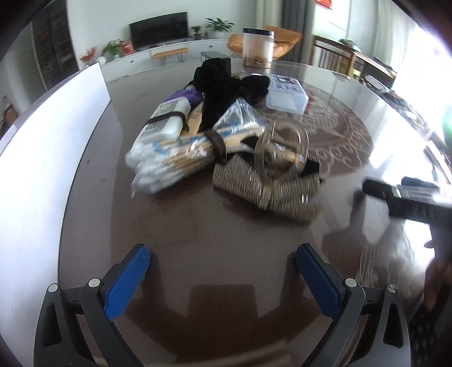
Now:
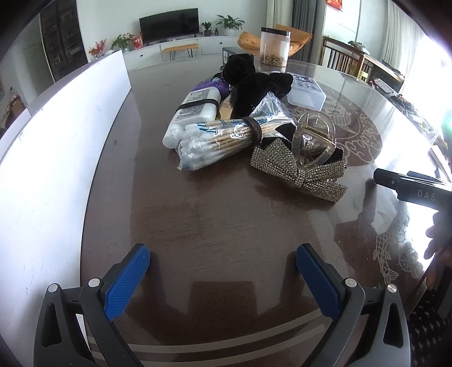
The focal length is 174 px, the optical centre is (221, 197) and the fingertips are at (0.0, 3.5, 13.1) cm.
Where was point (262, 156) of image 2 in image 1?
[223, 175]
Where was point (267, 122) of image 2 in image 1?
[233, 134]
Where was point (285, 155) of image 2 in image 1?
[247, 174]
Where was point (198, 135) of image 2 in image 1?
[151, 157]
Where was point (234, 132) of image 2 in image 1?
[190, 150]
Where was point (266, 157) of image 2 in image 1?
[227, 176]
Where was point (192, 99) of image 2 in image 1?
[160, 112]
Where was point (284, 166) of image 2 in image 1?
[247, 186]
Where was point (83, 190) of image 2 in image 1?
[57, 213]
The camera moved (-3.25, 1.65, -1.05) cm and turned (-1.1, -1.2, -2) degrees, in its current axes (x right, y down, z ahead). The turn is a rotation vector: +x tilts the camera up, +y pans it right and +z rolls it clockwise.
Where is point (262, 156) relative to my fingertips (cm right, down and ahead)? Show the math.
In image 1: (223, 175)
Lens distortion: small
Without the rotation = (223, 175) rotated by (1.1, 1.2, 2) degrees = (227, 172)
Disparity in x = 227 - 262 = -35 px
Pixels from centre = 227 - 221 = 6 px
Depth = (focal length * move right - pixels from centre * move ahead) / disparity = (174 * (-3.25) - 6 * (-1.05)) / (-35) = (-565.5 - (-6.3)) / (-35) = -559.2 / (-35) = 16.0 cm
Right of the camera ≈ 3.9 cm
Down from the camera ≈ -3.9 cm
Offset = (right, down, depth) - fingertips = (3.9, -3.9, 16.0) - (0.0, 3.5, 13.1) = (3.9, -7.4, 2.9) cm
If I closed now, would that point be between the fingertips? no
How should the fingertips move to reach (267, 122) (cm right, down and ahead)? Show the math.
In image 1: (233, 134)
Lens distortion: too large to triangulate
Estimated depth ≈ 16.8 cm
Right of the camera ≈ 4.9 cm
Down from the camera ≈ -7.9 cm
Offset = (right, down, depth) - fingertips = (4.9, -7.9, 16.8) - (0.0, 3.5, 13.1) = (4.9, -11.4, 3.7) cm
If I closed now, would that point be between the fingertips? no
